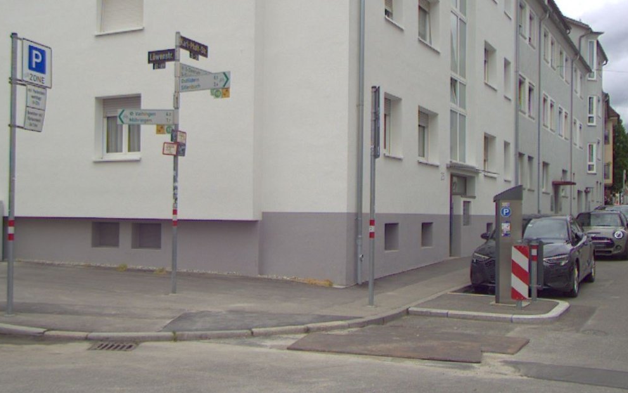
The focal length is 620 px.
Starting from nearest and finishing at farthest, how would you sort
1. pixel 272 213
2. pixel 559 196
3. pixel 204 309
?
pixel 204 309
pixel 272 213
pixel 559 196

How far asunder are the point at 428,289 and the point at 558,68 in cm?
2602

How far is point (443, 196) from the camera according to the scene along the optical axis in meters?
17.1

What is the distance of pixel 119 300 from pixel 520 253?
590 cm

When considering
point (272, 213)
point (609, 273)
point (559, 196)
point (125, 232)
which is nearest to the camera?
point (272, 213)

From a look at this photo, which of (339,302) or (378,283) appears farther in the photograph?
(378,283)

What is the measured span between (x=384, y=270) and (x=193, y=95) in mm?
5338

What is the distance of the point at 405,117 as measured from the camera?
1463 cm

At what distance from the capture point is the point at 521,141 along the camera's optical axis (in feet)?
85.5

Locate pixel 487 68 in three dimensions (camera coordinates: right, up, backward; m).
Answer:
(5.67, 4.07, -21.48)

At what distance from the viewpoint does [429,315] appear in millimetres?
9222

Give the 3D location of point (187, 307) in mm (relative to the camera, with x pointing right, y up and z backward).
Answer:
(-1819, -1541, -8821)

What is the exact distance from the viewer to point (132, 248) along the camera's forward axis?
13499 mm

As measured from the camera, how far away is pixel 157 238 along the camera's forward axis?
13.3 meters

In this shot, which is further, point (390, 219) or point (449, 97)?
point (449, 97)

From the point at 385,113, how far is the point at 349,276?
401 cm

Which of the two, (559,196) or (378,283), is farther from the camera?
(559,196)

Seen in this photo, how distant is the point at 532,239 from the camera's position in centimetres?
993

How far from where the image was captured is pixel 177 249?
13.2 m

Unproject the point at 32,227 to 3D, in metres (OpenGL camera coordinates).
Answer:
(-6.77, -0.71, -14.34)

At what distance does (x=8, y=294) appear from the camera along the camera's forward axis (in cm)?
927

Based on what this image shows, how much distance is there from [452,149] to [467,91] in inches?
76.6

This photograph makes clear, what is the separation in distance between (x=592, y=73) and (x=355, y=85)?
3883 cm
